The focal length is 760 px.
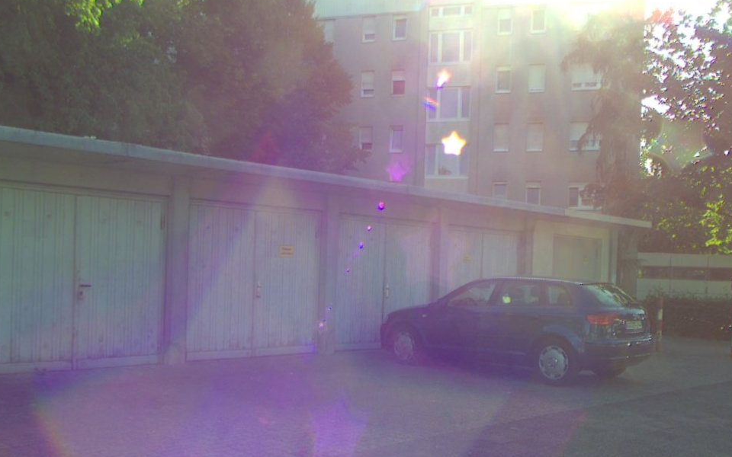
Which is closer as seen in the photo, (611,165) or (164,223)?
(164,223)

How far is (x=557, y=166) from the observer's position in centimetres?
3558

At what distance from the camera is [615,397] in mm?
8885

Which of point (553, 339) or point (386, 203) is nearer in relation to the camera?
point (553, 339)

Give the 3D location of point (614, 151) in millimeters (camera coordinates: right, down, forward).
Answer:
(9533, -2814, 29749)

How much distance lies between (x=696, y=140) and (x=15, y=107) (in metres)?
18.9

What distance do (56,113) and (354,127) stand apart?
19.2 metres

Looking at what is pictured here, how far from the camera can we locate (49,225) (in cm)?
931

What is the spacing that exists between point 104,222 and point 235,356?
2742 millimetres

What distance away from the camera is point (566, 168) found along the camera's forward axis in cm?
3546

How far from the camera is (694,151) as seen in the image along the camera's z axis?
74.1ft

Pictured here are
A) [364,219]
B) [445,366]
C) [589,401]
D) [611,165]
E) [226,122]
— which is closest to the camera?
[589,401]

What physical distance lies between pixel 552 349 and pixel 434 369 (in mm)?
1766

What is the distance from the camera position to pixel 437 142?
37.1 meters

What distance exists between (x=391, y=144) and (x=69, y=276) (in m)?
29.0

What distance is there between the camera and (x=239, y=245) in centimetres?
1137

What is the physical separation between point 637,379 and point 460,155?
26958mm

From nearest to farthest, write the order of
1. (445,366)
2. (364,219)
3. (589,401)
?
(589,401)
(445,366)
(364,219)

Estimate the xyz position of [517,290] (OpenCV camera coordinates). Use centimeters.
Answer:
(217, 87, 1097)

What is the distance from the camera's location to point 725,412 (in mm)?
8191

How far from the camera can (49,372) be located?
356 inches

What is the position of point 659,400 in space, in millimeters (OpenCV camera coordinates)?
(3398, 1919, 8794)

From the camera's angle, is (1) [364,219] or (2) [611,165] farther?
(2) [611,165]
